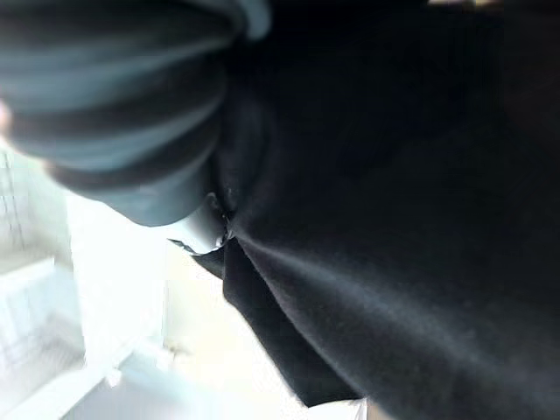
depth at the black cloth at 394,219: 0.061 metres
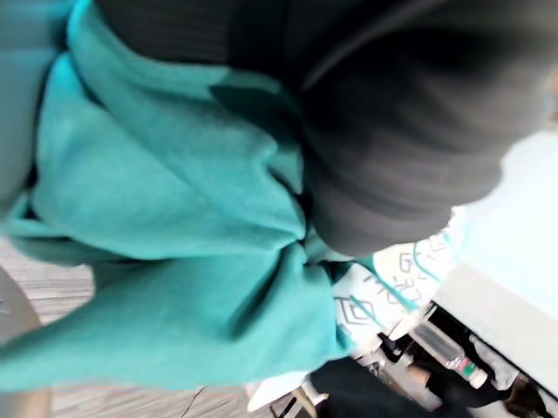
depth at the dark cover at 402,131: 0.068 metres
